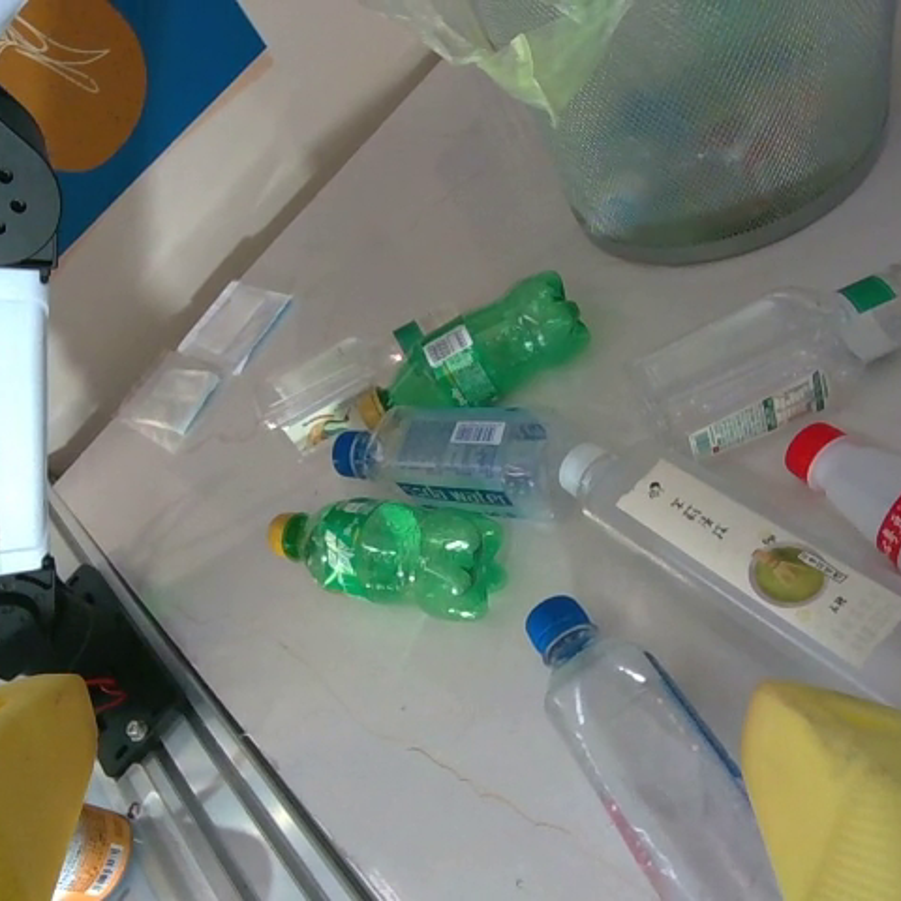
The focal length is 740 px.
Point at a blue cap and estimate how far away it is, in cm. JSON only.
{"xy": [558, 614], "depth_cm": 35.9}
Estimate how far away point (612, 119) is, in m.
0.410
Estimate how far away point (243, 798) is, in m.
0.435
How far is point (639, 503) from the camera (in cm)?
35.0
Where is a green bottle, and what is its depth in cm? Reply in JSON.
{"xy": [383, 552], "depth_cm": 41.4}
